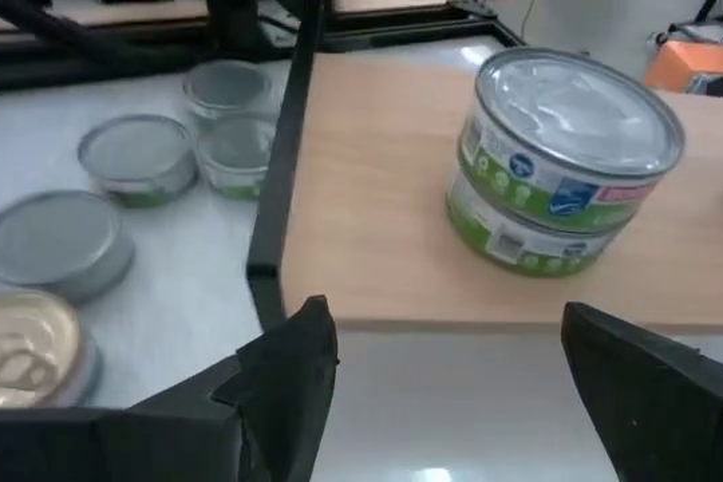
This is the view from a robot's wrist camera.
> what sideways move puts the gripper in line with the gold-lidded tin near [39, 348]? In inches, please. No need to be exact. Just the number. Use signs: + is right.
-9
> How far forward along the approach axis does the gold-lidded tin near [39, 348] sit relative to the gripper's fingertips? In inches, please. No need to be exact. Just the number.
4
